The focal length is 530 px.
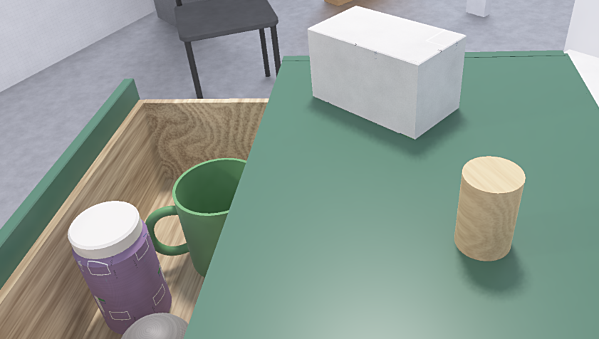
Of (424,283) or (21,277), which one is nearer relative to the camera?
(424,283)

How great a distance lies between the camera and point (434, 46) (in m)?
0.42

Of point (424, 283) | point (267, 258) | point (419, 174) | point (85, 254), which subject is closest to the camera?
point (424, 283)

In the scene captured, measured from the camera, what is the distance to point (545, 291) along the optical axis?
0.31 metres

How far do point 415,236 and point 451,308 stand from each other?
0.06 m

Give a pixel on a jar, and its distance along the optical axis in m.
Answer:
(119, 263), 0.440 m

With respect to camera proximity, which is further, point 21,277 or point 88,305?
point 88,305

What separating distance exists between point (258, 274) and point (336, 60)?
0.21 m

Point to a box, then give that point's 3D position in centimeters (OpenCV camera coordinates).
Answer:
(387, 69), at (7.0, -7.9, 42.4)

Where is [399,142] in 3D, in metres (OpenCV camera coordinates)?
(0.082, -0.022, 0.440)

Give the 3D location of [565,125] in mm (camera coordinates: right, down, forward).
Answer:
(218, -36, 439)

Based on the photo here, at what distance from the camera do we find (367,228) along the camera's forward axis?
0.36 meters

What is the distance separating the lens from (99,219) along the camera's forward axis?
45.4 centimetres

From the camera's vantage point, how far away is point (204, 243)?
51.0 centimetres

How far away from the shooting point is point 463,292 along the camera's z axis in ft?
1.03

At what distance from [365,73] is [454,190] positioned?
0.13 meters

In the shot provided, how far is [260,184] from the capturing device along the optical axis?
16.23 inches

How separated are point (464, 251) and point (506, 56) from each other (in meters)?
0.28

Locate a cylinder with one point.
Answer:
(488,207)

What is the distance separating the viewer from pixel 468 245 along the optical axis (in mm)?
331
